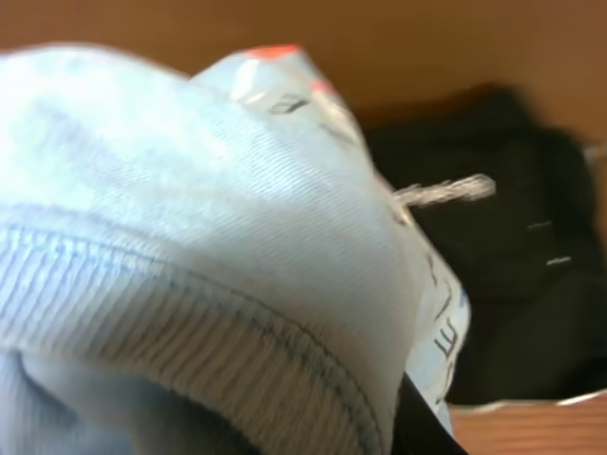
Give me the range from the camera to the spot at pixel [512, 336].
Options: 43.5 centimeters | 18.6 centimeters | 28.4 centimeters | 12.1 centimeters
28.4 centimeters
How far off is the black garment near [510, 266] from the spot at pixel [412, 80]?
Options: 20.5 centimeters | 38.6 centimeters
20.5 centimeters
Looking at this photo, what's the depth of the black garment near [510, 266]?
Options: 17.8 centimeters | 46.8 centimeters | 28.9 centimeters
28.9 centimeters
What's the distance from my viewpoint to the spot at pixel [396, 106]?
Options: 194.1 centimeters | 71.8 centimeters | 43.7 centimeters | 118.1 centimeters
43.7 centimeters
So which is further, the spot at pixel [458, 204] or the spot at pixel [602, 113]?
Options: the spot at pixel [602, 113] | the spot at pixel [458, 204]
the spot at pixel [602, 113]
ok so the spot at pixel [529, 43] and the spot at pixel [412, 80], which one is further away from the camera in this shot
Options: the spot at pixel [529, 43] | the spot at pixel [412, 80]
the spot at pixel [412, 80]
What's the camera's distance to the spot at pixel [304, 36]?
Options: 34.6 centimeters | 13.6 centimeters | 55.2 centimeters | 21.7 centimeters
34.6 centimeters
